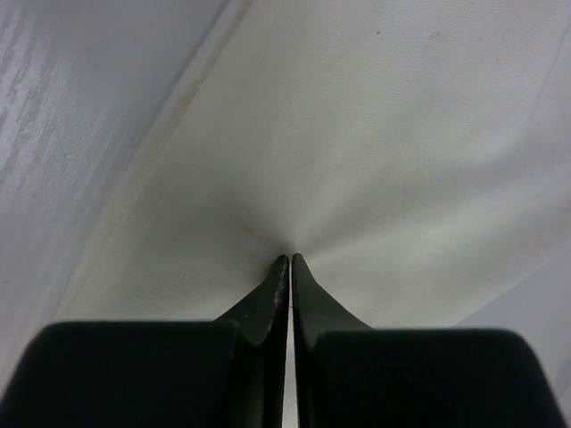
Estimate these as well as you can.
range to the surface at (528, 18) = 6 inches.
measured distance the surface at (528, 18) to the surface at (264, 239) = 6 inches.
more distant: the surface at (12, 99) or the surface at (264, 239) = The surface at (264, 239).
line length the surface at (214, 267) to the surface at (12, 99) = 3 inches.
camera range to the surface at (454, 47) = 6 inches.
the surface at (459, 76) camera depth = 6 inches.
